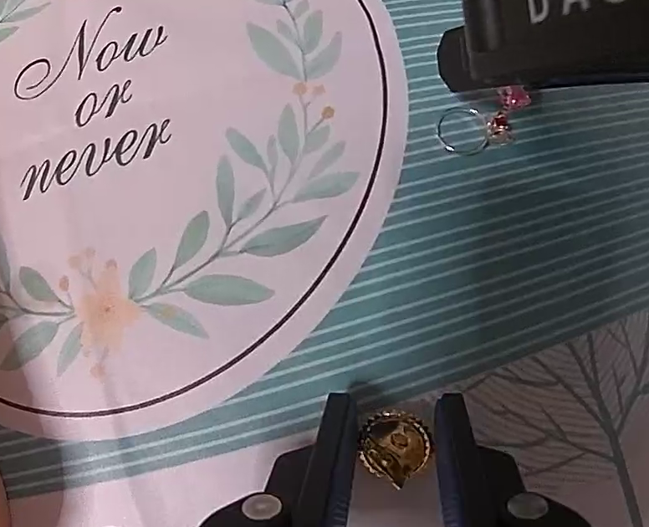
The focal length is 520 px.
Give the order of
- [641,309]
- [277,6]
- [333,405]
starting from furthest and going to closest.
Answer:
[277,6], [641,309], [333,405]

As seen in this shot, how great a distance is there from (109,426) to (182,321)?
37 millimetres

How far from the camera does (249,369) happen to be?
0.438 feet

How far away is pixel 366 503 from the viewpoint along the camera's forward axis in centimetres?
12.6

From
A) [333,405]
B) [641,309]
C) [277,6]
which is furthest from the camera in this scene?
[277,6]

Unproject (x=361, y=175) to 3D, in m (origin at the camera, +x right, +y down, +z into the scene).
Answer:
(0.010, -0.025, 0.147)

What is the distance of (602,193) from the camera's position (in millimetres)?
148

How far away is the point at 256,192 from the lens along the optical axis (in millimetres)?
145

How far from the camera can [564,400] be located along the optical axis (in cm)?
13.3

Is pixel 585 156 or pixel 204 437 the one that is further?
pixel 585 156

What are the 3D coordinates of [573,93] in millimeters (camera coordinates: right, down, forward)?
(85, -60, 156)

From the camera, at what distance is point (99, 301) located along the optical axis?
137 millimetres

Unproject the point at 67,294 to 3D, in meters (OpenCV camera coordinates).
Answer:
(-0.075, 0.009, 0.137)

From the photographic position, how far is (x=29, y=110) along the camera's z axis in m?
0.150

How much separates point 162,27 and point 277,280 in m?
0.097

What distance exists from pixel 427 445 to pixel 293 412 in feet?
0.118

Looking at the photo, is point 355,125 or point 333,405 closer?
point 333,405

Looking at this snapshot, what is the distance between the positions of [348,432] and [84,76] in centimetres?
14.0

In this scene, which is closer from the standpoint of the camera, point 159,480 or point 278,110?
point 159,480

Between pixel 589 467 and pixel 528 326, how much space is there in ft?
0.154

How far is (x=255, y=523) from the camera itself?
0.074 meters

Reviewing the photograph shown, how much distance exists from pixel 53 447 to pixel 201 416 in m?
0.048

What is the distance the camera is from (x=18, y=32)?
158 mm
